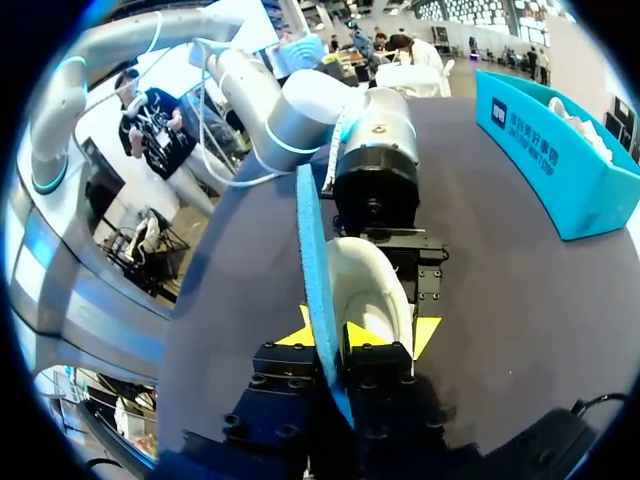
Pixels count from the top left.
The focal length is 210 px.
Q1. What's the camera depth reading for the spot at (320, 187)? Reply in plain English.
A1. It's 353 millimetres away.

Q2. What's the distance from my viewpoint to the spot at (452, 350)? Reply in plain English.
A2. Looks like 160 millimetres.

Q3. depth from camera for the spot at (409, 183)
Reply in plain English.
A3. The spot at (409, 183) sits about 141 millimetres away.

Q4. From the camera's viewpoint, is the spot at (312, 311) closer in than the spot at (274, 120)?
A4. yes

